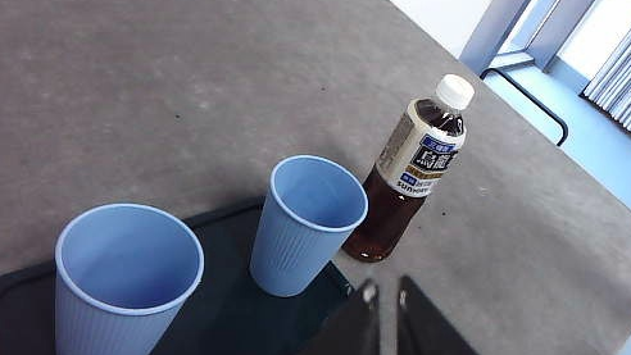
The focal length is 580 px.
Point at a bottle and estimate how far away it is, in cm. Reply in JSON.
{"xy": [426, 139], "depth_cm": 49.4}
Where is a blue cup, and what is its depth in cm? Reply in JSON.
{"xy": [316, 200], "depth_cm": 51.4}
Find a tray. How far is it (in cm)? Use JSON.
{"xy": [235, 333], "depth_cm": 46.6}
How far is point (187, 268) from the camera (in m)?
0.376
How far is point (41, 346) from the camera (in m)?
0.393
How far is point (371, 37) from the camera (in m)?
0.988
